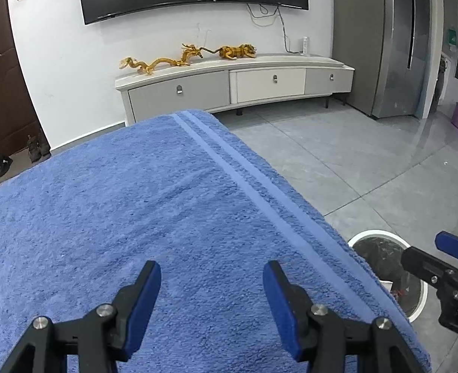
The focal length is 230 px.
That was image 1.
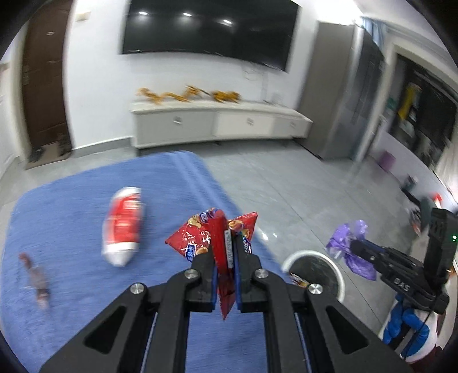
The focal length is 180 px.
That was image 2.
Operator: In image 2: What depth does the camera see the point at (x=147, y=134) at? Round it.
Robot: approx. 111 cm
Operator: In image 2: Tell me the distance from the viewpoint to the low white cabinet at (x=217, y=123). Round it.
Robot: approx. 132 cm
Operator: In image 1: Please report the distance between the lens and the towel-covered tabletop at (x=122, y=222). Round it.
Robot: approx. 25 cm
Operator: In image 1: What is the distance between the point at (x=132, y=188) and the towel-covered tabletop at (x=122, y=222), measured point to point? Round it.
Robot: approx. 6 cm
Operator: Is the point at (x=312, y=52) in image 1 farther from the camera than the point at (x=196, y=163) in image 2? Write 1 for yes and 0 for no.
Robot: 1
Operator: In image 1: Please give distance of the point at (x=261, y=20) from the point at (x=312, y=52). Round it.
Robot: approx. 60 cm
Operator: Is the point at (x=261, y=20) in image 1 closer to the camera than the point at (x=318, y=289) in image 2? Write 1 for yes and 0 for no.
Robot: 0
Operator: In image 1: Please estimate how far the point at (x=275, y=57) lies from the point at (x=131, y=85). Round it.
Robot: approx. 102 cm
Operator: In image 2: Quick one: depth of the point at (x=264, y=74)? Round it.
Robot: approx. 146 cm
